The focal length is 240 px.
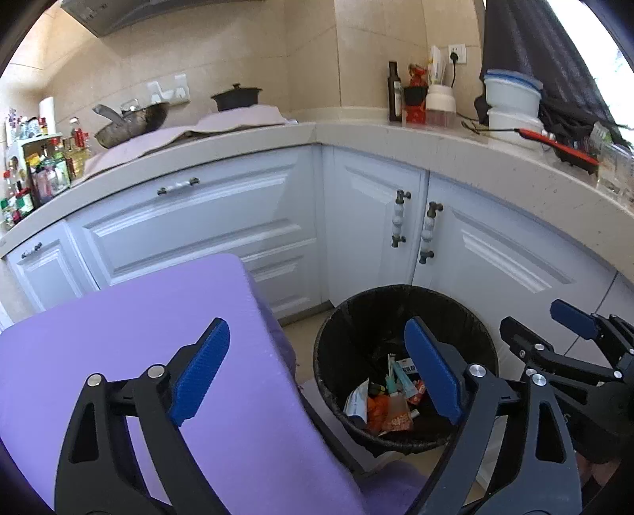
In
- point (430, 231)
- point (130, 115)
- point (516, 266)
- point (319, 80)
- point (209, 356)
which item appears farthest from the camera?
point (319, 80)

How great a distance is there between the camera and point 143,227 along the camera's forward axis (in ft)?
1.792

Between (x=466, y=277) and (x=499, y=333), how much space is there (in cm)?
11.2

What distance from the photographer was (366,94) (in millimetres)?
692

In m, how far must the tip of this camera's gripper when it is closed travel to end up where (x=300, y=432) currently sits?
0.104

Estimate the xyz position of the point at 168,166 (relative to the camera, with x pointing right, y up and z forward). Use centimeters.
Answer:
(-37.2, 22.3, 49.4)

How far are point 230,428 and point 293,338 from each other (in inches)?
31.28

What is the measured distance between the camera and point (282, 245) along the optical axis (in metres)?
0.781

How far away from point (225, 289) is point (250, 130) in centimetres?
43.9

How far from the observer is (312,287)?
0.926m

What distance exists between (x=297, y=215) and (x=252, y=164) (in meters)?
0.219

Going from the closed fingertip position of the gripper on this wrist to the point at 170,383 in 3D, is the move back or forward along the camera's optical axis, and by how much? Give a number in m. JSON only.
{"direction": "back", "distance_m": 0.067}

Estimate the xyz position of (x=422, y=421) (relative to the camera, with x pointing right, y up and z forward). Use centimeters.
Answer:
(17.1, -27.1, 30.9)

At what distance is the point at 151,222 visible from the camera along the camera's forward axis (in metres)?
0.552

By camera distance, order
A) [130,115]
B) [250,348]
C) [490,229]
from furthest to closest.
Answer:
[130,115]
[490,229]
[250,348]

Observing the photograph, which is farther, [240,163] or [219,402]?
[240,163]

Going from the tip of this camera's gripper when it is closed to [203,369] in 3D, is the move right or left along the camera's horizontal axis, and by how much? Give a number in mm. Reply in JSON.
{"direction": "left", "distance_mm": 44}

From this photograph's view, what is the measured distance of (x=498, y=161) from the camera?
21.6cm

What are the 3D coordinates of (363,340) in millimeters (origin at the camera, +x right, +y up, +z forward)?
(77, -145, 400)

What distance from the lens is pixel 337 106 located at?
70.2 cm

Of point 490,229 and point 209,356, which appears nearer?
point 209,356

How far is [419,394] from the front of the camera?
1.186ft

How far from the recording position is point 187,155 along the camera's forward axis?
503mm

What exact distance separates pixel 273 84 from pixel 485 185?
3.655 ft

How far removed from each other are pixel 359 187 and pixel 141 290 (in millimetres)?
507

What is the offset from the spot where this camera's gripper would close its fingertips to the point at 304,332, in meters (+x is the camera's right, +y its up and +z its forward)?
(-0.056, -0.270, 0.824)

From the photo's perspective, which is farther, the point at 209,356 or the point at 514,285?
the point at 514,285
